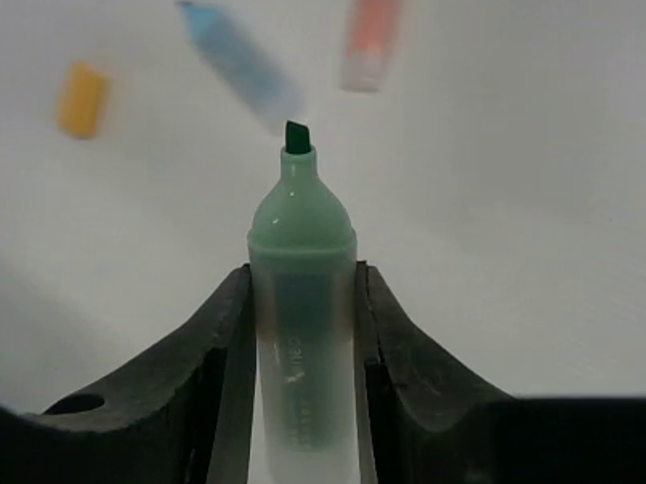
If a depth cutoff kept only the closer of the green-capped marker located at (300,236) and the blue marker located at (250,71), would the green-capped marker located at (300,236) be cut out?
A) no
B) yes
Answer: A
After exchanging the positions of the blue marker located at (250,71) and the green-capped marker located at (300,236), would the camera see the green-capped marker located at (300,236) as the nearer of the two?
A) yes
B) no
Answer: B
